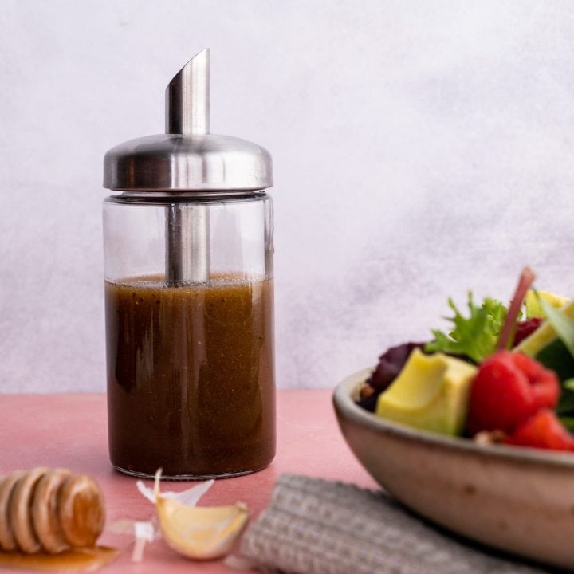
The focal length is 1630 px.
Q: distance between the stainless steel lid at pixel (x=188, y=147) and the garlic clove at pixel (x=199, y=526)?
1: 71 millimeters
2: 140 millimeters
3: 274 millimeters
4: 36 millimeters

2

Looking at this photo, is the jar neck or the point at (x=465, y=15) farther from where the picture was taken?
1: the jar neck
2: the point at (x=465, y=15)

2

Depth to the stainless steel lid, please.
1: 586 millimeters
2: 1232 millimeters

1

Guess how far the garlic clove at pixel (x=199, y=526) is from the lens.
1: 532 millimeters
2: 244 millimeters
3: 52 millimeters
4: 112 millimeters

1

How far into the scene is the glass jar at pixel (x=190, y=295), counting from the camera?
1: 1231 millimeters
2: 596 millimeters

2

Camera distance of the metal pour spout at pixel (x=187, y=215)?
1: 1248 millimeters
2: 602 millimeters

2

